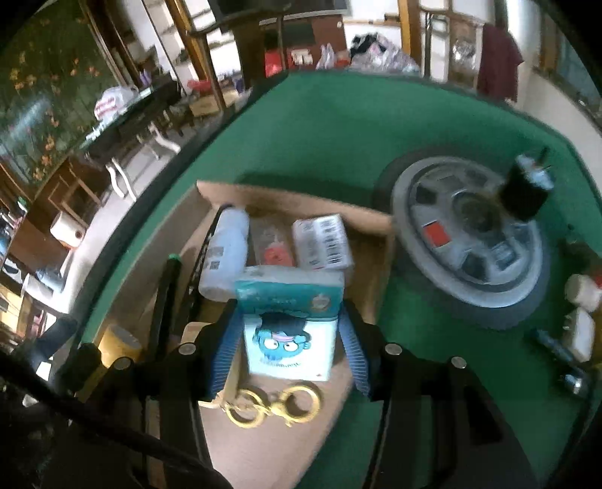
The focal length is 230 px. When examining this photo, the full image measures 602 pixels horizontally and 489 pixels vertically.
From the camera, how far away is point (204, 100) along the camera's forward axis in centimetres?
184.4

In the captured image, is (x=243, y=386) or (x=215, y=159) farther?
(x=215, y=159)

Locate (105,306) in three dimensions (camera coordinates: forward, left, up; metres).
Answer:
(0.211, 0.225, -0.072)

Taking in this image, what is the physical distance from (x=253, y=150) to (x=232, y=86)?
2.035 metres

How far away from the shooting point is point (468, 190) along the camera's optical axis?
7.49 inches

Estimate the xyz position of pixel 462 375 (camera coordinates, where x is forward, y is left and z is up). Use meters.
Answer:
(0.053, -0.058, -0.043)

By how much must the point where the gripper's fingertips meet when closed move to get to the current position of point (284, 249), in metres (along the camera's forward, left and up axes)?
(0.048, 0.006, 0.035)

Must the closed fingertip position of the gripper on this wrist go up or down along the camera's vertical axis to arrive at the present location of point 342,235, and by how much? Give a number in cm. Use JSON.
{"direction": "up", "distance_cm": 4.5}

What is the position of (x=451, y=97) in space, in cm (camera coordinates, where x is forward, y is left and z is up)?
(30.4, -32.1, 29.7)

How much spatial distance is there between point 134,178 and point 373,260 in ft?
7.767

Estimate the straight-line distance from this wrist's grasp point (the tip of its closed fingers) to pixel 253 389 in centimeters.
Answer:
7.0

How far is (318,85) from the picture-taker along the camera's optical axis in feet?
1.298

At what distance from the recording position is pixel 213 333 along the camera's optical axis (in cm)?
8.6

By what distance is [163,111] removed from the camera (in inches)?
48.02

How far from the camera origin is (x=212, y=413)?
13.5cm

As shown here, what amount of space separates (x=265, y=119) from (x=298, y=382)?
37.3 centimetres

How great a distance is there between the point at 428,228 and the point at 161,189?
0.343m

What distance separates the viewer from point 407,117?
28.1 centimetres

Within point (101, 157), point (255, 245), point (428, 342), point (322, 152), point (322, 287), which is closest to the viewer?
point (322, 287)

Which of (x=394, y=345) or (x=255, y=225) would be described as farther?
(x=255, y=225)

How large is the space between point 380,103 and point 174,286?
1.311 feet

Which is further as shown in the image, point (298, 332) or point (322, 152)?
point (322, 152)

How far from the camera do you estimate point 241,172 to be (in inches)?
10.90

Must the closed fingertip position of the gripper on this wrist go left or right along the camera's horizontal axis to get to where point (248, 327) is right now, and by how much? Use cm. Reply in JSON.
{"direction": "left", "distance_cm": 2.3}

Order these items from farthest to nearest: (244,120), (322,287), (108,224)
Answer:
1. (108,224)
2. (244,120)
3. (322,287)

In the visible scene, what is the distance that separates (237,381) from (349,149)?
26.7 cm

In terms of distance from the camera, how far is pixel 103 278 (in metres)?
0.233
